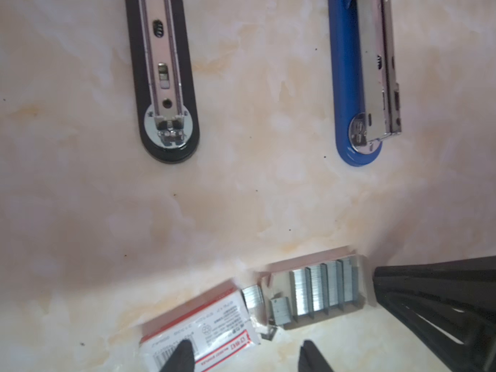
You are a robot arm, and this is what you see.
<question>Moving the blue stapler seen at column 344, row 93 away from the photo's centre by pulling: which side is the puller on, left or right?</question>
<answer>right</answer>
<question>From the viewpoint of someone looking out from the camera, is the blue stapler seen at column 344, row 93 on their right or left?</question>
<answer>right</answer>
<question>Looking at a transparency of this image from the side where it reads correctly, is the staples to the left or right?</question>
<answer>right</answer>
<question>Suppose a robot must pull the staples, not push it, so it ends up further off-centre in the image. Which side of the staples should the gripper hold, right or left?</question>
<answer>right</answer>
